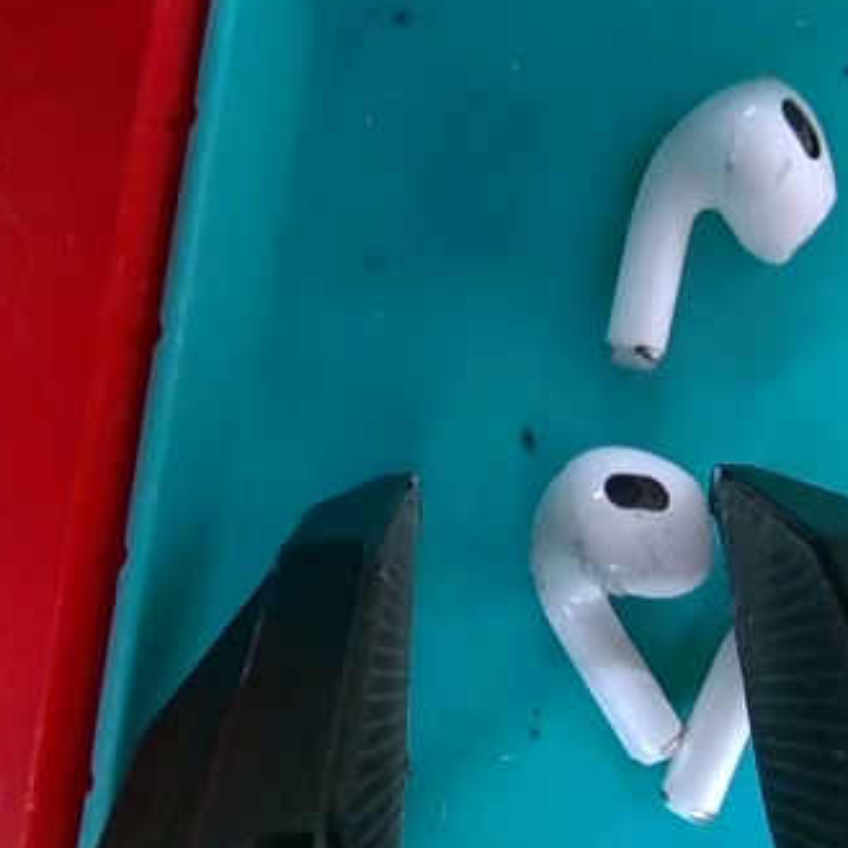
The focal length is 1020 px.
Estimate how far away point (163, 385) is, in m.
0.082
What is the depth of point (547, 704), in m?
0.122
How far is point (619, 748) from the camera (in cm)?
12.2
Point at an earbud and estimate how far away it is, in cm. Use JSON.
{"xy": [622, 524], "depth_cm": 10.9}
